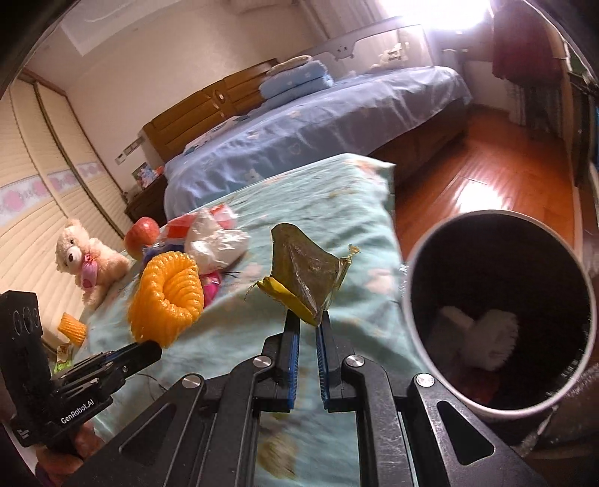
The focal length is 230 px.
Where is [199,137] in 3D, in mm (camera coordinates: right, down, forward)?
(-1038, -1183, 1888)

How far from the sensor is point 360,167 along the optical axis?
31.7cm

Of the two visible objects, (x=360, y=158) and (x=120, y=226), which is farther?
(x=120, y=226)

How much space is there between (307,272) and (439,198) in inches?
40.11

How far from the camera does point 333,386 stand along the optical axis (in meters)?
0.069

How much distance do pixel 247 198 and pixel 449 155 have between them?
129.2 cm

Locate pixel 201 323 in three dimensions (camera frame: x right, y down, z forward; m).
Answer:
(-0.105, 0.067, 0.211)

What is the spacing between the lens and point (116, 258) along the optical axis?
16.60 inches

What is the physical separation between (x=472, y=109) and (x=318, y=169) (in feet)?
7.549

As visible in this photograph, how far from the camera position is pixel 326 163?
1.164ft

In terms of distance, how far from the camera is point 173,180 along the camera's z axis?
24.27 inches

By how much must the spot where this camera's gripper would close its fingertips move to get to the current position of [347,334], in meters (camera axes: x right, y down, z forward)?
(0.027, 0.014, 0.014)

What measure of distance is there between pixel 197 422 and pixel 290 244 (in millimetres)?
92

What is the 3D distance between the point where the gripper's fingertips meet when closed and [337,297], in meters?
0.048

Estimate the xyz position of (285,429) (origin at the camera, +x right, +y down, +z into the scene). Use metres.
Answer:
(-0.012, 0.106, 0.114)

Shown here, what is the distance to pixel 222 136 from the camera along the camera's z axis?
1.468 meters

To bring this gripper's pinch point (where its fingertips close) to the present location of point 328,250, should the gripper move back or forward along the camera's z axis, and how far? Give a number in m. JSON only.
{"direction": "forward", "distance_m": 0.081}

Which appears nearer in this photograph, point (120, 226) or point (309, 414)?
point (309, 414)

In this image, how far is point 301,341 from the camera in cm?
15.9

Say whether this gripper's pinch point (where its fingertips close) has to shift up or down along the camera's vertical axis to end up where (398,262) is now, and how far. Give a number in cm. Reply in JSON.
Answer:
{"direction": "up", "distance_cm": 3.2}

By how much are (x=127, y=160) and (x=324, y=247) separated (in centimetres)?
266.2

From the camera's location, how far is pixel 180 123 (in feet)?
6.167

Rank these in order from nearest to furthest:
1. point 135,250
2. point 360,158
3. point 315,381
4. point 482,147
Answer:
point 315,381
point 360,158
point 135,250
point 482,147

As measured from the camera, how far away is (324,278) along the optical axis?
111 mm

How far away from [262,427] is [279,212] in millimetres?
250

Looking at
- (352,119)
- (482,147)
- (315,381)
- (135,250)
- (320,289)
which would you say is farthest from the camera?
(482,147)

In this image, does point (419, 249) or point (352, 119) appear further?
point (352, 119)
